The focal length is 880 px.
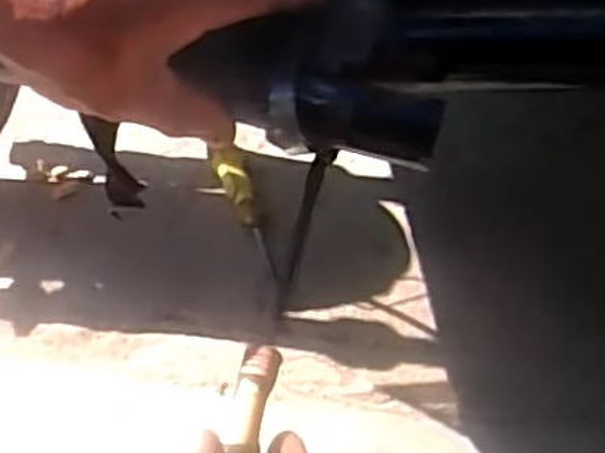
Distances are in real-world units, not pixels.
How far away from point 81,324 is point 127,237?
0.098 m

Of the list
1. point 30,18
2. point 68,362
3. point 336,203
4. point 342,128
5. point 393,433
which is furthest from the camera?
point 336,203

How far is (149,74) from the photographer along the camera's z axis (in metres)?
0.346

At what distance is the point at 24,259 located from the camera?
2.722 ft

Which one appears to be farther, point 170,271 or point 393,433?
point 170,271

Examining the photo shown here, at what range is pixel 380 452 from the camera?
0.634 metres

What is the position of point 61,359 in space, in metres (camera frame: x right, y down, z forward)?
(-0.209, 0.116, 0.758)

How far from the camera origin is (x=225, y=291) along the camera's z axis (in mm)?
772

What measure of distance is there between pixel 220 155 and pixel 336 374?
267 millimetres

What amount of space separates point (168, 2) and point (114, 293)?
49.9cm

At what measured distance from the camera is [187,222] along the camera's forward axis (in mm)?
823

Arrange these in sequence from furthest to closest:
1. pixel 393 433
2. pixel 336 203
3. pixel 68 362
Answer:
1. pixel 336 203
2. pixel 68 362
3. pixel 393 433

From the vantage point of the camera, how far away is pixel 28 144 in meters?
0.928

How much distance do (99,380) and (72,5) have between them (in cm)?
48.5

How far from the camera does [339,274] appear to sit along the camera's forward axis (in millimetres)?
778

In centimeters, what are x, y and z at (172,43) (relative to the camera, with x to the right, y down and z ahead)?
(-5.0, -7.1, 34.1)

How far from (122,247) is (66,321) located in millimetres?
88

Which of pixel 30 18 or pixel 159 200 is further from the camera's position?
pixel 159 200

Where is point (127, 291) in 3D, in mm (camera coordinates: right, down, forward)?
(-157, 59, 786)

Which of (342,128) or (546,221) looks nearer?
(342,128)

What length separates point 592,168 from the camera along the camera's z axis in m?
0.808

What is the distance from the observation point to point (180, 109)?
0.367m

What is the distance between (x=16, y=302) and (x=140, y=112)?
0.501m
